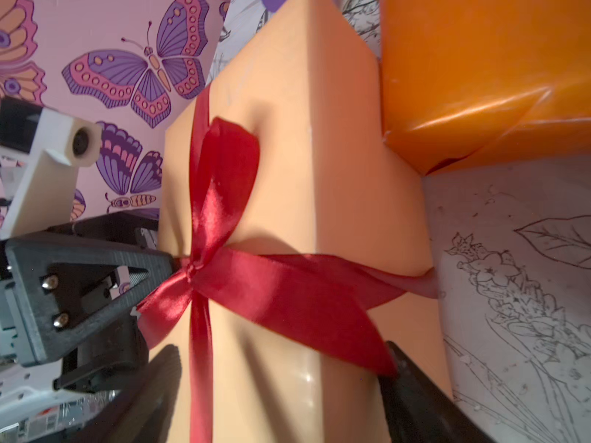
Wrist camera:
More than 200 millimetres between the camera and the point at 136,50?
Yes.
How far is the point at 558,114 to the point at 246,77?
~131 millimetres
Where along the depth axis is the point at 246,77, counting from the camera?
I'd estimate 127 millimetres.
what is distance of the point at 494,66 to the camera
106 millimetres or so.
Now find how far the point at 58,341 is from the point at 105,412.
104 millimetres
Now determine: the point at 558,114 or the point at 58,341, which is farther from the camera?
That's the point at 58,341.
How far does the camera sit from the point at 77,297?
About 138 millimetres.
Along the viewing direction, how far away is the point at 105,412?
62 millimetres, roughly.
